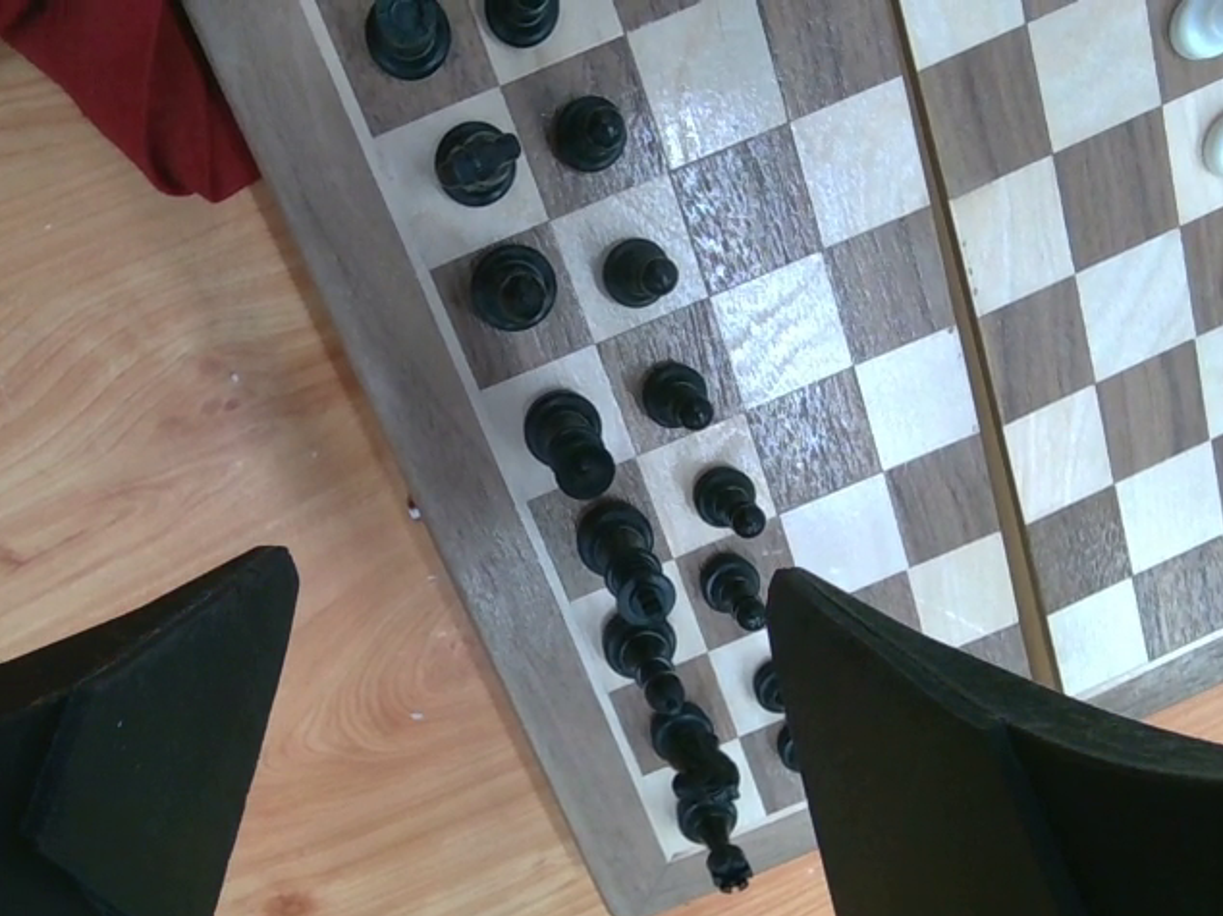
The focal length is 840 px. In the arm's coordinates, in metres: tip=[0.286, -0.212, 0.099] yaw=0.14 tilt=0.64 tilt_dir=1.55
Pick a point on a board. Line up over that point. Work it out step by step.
Board: pixel (1173, 486)
Spot straight below the gripper: (501, 486)
Offset right in the image ≈ 0.189 m
Offset up in the image ≈ -0.002 m
Image right, in the arm's axes = (cos(yaw), sin(yaw)) = (cos(0.14), sin(0.14)) = (0.990, 0.140)
Image up, in the arm's axes = (-sin(yaw), cos(yaw)) = (-0.140, 0.990)
Move = offset right × image right + offset up × image up = 0.189 × (0.990, 0.140) + (-0.002) × (-0.140, 0.990) = (0.187, 0.024) m
New position = tip + move = (0.286, -0.212) + (0.187, 0.024) = (0.473, -0.188) m
Distance to move = √(0.187² + 0.024²) = 0.189 m
Lined up before the move (within 0.02 m)? 0.189 ≥ 0.02, so no
